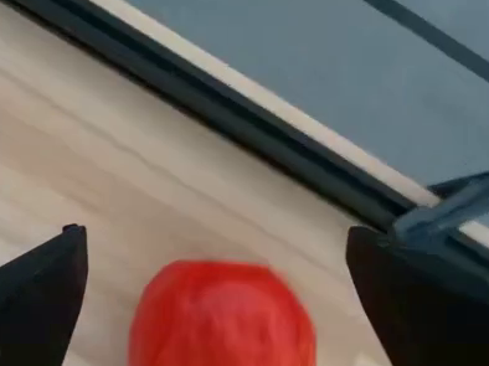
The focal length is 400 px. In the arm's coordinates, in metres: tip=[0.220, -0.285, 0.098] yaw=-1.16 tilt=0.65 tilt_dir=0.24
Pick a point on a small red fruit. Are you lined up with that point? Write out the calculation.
Small red fruit: at (222, 329)
Where the gripper would land if it went straight down: (181, 262)
Gap right in the picture ≈ 0.010 m
Gap up in the picture ≈ -0.027 m
Picture right, in the arm's axes = (cos(yaw), sin(yaw)) = (cos(-1.16), sin(-1.16)) = (0.399, -0.917)
Picture up, in the arm's axes = (-sin(yaw), cos(yaw)) = (0.917, 0.399)
Move = gap right × picture right + gap up × picture up = 0.010 × (0.399, -0.917) + (-0.027) × (0.917, 0.399) = (-0.021, -0.020) m
Target = tip + move = (0.220, -0.285) + (-0.021, -0.020) = (0.199, -0.305) m
Length of the move = √((-0.021)² + (-0.020)²) = 0.029 m
Lined up (within 0.02 m)? 0.029 ≥ 0.02, so no
